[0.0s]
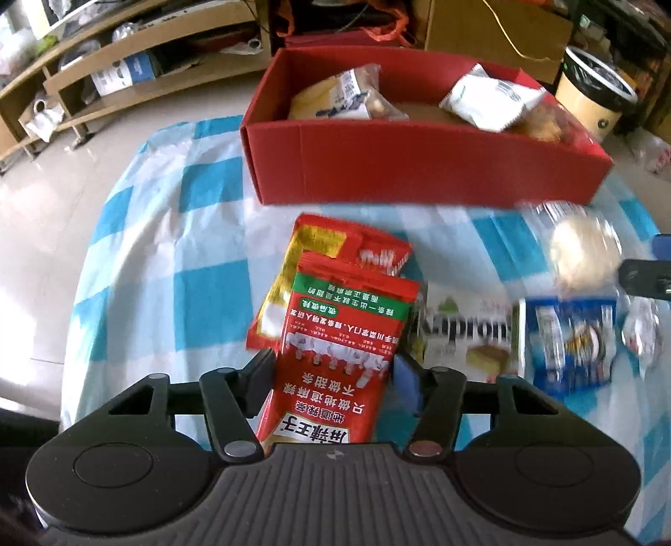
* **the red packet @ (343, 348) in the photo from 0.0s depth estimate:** 135 mm.
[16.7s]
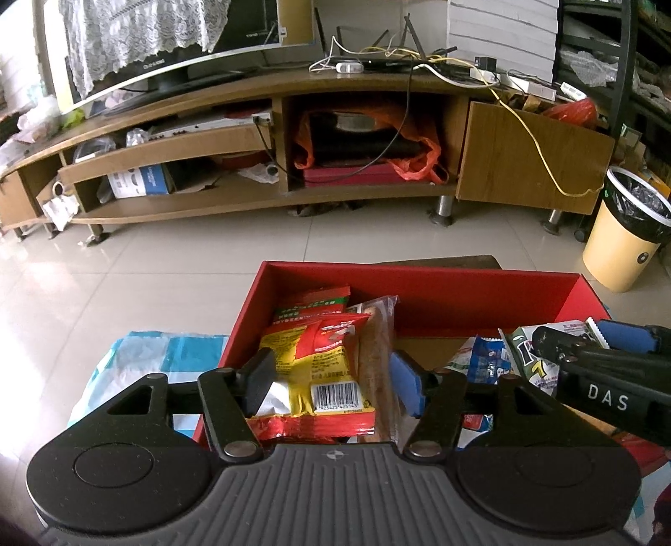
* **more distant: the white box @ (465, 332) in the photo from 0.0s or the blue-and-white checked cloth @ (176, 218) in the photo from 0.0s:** The blue-and-white checked cloth.
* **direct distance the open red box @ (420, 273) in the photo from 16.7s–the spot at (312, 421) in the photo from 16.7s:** 137 mm.
